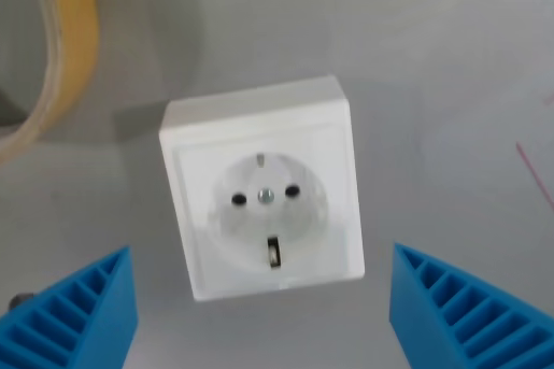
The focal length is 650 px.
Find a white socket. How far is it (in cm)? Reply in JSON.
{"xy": [260, 159], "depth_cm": 20.7}
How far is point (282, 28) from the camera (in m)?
0.235
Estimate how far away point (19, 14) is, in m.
0.230
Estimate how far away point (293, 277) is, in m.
0.221
